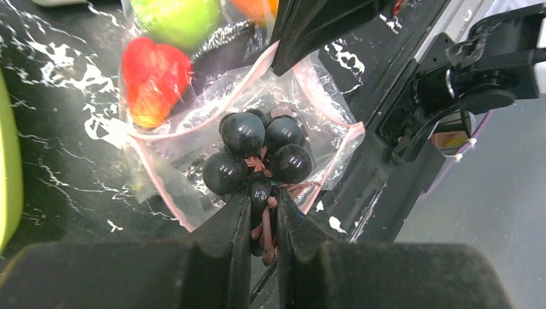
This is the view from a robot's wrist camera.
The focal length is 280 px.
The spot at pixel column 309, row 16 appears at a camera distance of 0.17 m.
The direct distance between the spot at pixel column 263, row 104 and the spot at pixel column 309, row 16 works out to 0.07 m.
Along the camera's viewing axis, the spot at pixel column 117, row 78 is 0.29 m out.
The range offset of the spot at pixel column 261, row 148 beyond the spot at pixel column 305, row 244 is 0.06 m.
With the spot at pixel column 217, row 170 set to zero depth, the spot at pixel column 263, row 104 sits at 0.09 m.
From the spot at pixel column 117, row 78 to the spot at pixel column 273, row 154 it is 0.23 m.
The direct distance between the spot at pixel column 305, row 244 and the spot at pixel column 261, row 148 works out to 0.07 m.
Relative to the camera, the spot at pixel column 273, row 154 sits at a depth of 0.14 m.
